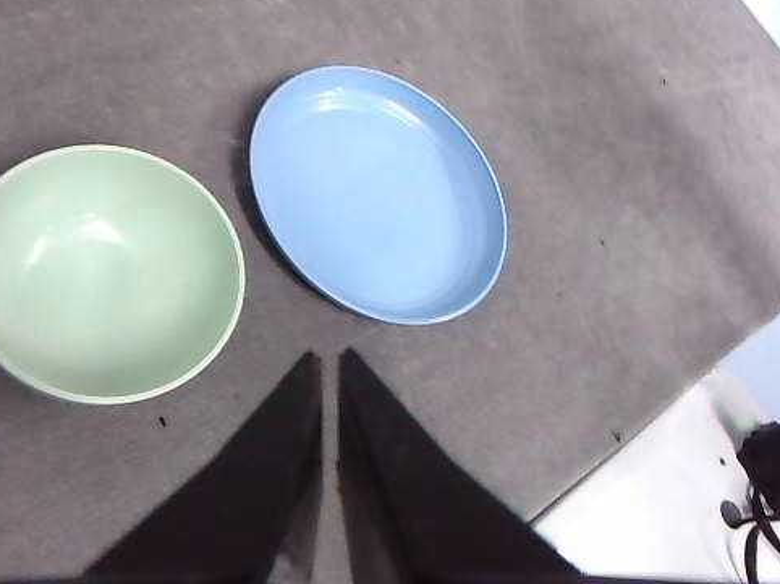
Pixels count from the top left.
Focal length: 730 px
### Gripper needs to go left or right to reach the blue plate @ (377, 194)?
right

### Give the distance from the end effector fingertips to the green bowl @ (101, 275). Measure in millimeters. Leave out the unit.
308

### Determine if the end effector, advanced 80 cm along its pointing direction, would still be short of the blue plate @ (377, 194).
no

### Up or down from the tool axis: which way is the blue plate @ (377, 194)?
down

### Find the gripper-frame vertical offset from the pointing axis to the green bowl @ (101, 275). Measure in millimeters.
down 111

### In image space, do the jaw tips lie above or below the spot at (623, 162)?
below

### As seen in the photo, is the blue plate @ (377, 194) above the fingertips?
yes

